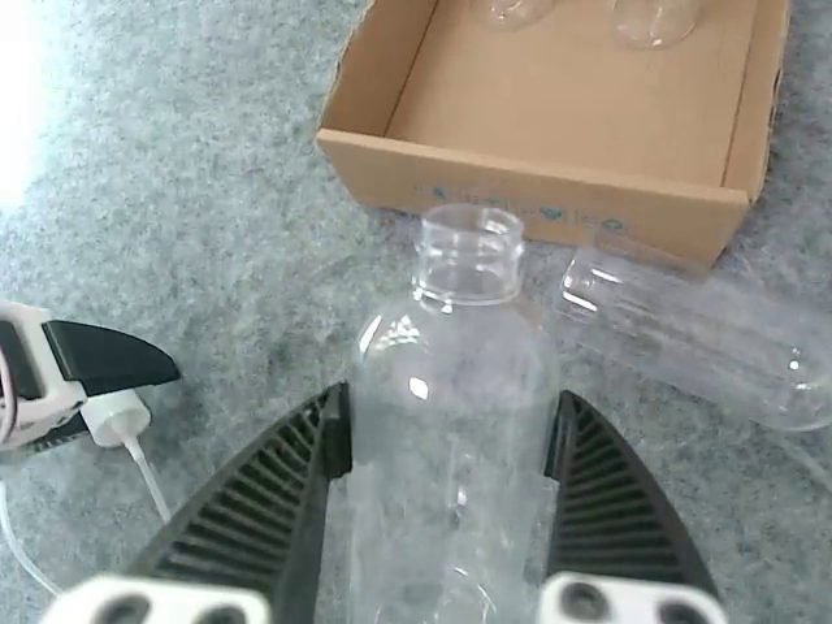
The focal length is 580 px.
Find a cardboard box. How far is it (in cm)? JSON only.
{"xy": [564, 129], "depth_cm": 26.6}
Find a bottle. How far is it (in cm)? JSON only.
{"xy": [455, 382], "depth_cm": 11.9}
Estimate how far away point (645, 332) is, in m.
0.229
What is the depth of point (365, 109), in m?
0.263
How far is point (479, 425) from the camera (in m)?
0.119
